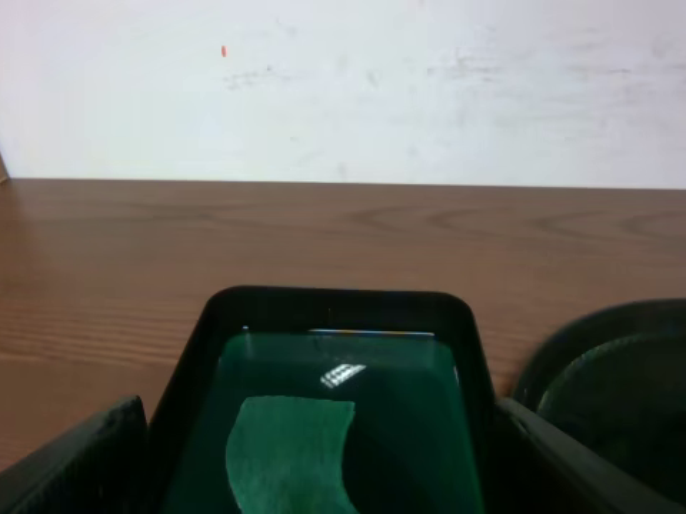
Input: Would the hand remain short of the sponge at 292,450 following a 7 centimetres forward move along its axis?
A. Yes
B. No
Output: A. Yes
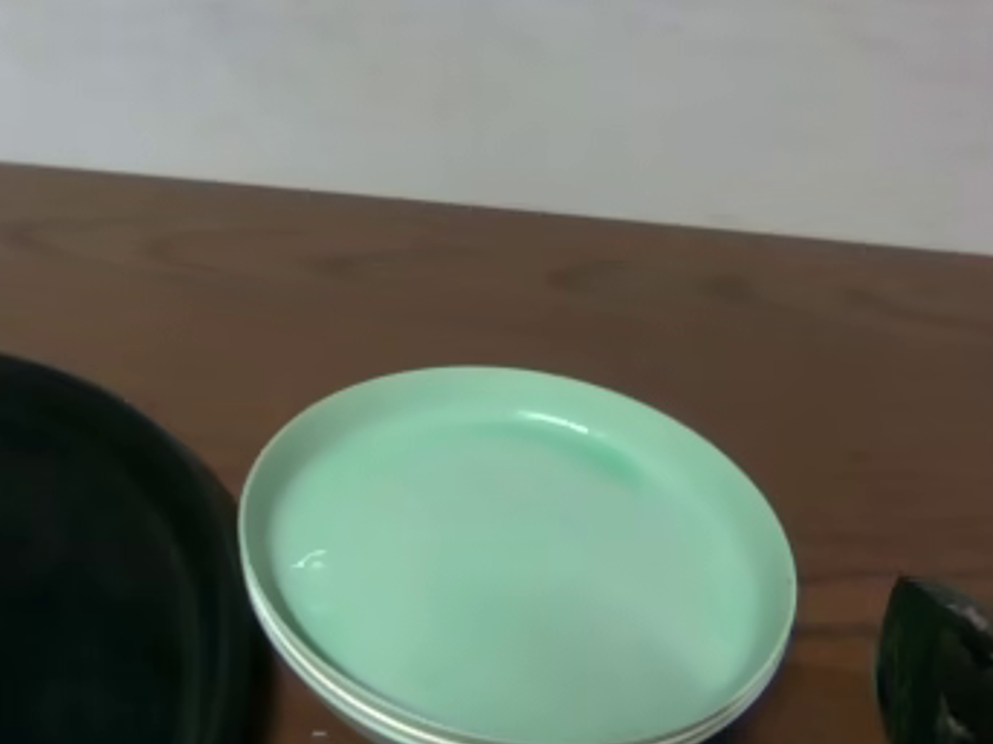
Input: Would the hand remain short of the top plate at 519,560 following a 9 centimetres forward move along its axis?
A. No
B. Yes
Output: B. Yes
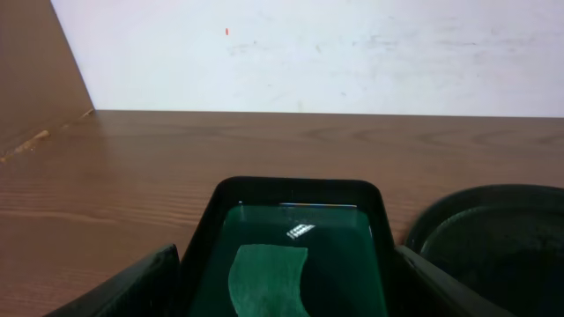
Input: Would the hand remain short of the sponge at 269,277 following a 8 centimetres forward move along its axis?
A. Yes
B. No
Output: A. Yes
